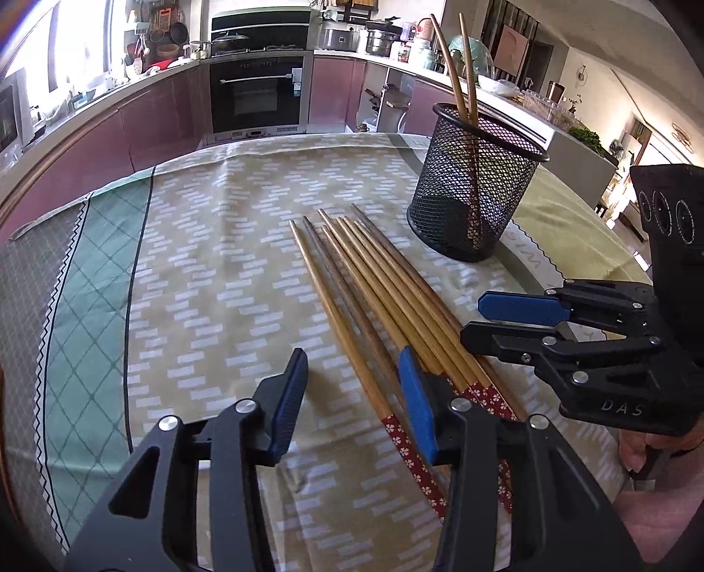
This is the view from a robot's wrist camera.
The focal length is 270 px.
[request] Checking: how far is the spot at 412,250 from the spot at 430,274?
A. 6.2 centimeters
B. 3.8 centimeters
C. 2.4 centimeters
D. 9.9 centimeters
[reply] C
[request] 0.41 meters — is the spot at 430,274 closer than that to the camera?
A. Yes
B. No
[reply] A
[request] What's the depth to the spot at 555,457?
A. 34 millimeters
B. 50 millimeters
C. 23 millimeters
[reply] B
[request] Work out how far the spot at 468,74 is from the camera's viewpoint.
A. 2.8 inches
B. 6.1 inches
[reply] B
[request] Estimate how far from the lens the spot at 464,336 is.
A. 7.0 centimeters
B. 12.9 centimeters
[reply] B
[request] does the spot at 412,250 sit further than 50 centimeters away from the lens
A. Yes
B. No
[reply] B
